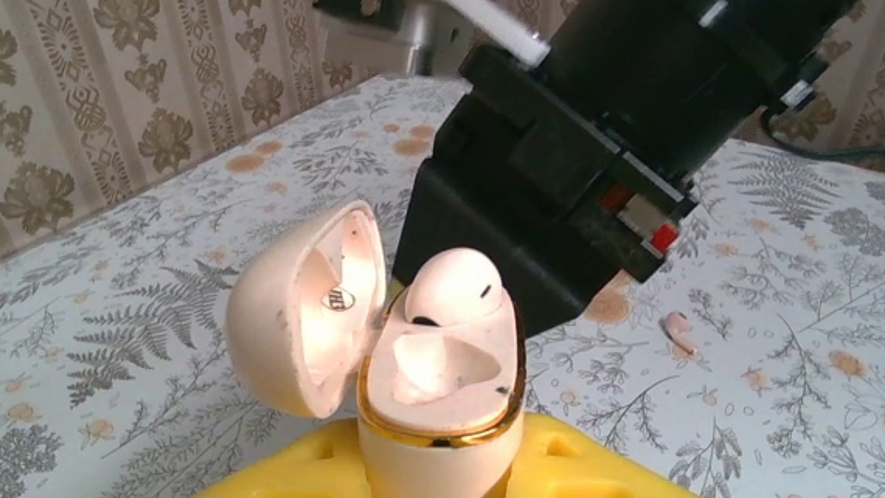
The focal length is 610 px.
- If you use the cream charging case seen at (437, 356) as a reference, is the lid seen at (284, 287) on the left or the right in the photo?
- left
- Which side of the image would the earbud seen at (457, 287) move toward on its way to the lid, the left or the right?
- left
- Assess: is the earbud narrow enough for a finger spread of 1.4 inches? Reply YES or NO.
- YES
